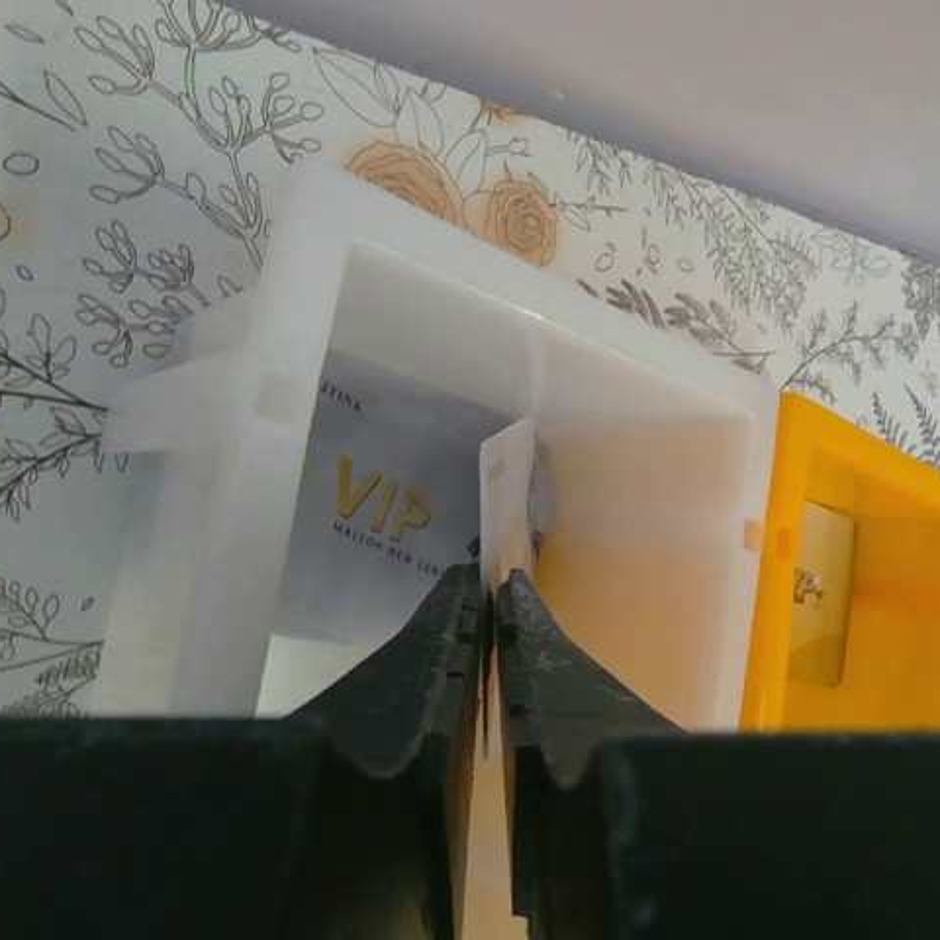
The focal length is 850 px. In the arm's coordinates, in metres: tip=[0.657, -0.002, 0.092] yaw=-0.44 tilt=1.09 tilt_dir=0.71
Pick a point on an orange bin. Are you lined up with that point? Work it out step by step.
Orange bin: at (784, 590)
Going straight down, the gripper lands at: (354, 574)
Gap right in the picture ≈ 0.074 m
Gap up in the picture ≈ -0.003 m
Picture right, in the arm's axes = (cos(yaw), sin(yaw)) = (cos(-0.44), sin(-0.44)) = (0.905, -0.426)
Picture up, in the arm's axes = (-sin(yaw), cos(yaw)) = (0.426, 0.905)
Move = gap right × picture right + gap up × picture up = 0.074 × (0.905, -0.426) + (-0.003) × (0.426, 0.905) = (0.066, -0.034) m
Goal = tip + move = (0.657, -0.002) + (0.066, -0.034) = (0.723, -0.036) m
Distance to move = √(0.066² + (-0.034)²) = 0.074 m
Lined up (within 0.02 m)? 0.074 ≥ 0.02, so no
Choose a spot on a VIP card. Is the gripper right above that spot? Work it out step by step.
VIP card: at (378, 514)
Going straight down, the gripper lands at: (354, 574)
Gap right in the picture ≈ 0.006 m
Gap up in the picture ≈ 0.014 m
Picture right, in the arm's axes = (cos(yaw), sin(yaw)) = (cos(-0.44), sin(-0.44)) = (0.905, -0.426)
Picture up, in the arm's axes = (-sin(yaw), cos(yaw)) = (0.426, 0.905)
Move = gap right × picture right + gap up × picture up = 0.006 × (0.905, -0.426) + 0.014 × (0.426, 0.905) = (0.011, 0.010) m
Goal = tip + move = (0.657, -0.002) + (0.011, 0.010) = (0.668, 0.008) m
Distance to move = √(0.011² + 0.010²) = 0.015 m
Lined up (within 0.02 m)? 0.015 < 0.02, so yes
